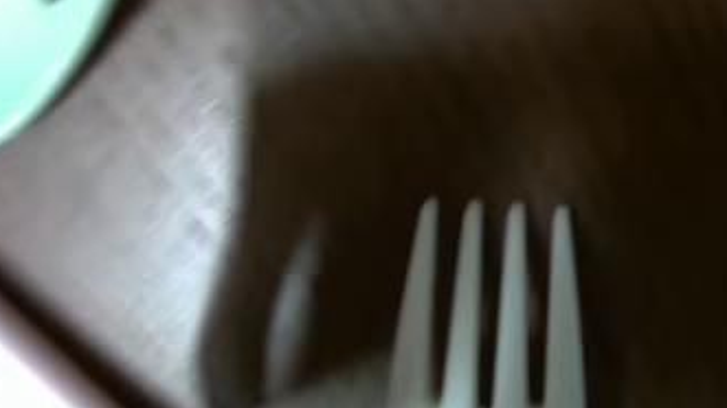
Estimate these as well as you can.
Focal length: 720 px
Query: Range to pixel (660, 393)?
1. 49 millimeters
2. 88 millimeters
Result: 2. 88 millimeters
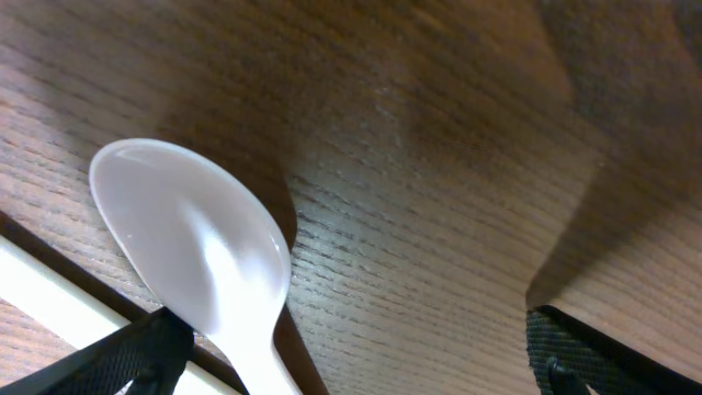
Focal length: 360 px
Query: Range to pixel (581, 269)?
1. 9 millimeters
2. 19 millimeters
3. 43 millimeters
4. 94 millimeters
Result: 4. 94 millimeters
